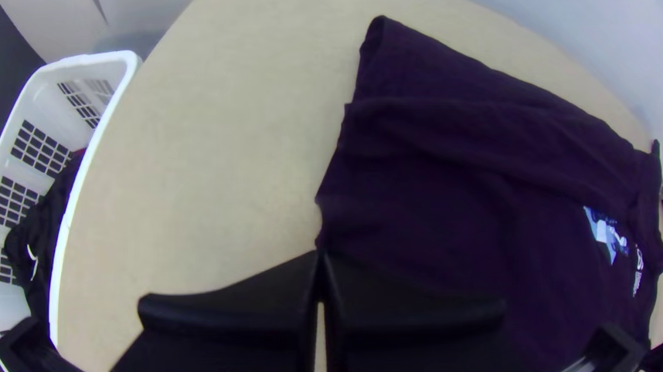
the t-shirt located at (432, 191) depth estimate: 7 in
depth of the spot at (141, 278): 6 in
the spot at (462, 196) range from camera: 7 in
